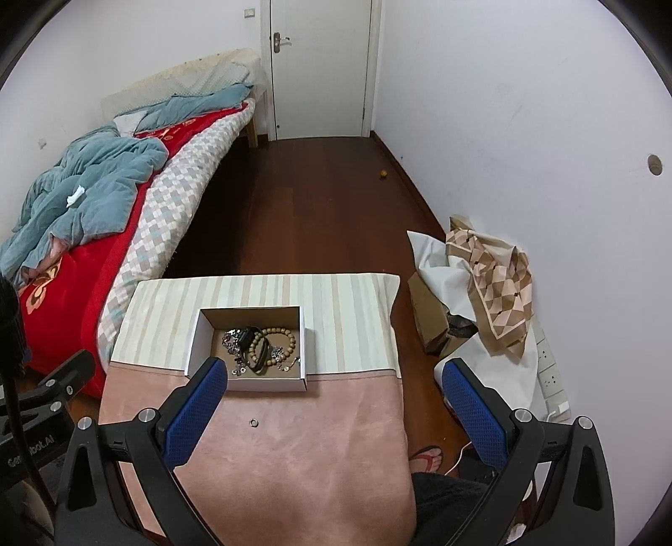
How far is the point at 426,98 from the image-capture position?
1.070 m

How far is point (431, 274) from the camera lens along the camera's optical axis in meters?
0.842

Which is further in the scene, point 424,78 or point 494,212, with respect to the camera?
point 424,78

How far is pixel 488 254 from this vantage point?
0.797 m

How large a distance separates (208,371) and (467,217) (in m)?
1.142

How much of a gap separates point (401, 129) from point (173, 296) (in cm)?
170.9

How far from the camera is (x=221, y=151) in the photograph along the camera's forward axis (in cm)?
104.6

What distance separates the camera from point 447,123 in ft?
3.143

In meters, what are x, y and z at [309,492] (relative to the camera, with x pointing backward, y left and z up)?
(-0.292, 0.036, -0.305)

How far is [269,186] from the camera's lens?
157.0cm

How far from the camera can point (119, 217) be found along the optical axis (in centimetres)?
54.5

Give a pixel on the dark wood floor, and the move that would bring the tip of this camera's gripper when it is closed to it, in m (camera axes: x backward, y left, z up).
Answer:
(319, 202), offset (-1.340, 0.085, 0.527)

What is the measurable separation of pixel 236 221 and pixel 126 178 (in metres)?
0.765

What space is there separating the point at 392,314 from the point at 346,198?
81.4cm

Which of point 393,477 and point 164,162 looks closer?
point 393,477

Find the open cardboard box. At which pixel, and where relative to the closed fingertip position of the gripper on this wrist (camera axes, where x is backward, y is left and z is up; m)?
(248, 383), offset (-0.218, 0.127, -0.107)

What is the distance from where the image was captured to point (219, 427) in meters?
0.343

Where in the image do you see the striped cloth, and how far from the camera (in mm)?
(336,303), 500 mm

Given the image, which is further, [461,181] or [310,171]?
[310,171]

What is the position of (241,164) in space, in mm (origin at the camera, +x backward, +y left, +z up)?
(-1791, 728, 960)
